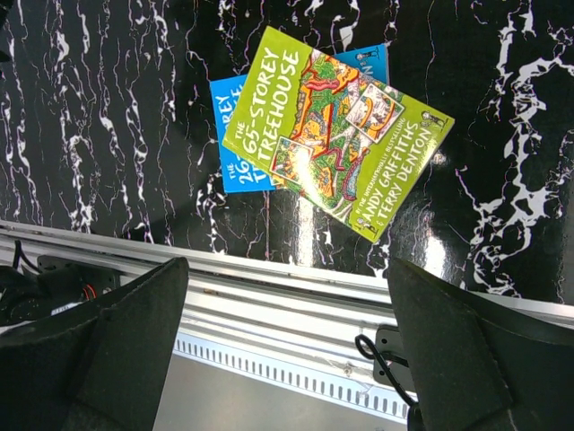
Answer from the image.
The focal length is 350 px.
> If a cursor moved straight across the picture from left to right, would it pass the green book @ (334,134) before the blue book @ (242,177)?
No
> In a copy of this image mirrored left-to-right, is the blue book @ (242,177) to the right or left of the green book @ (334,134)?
Right
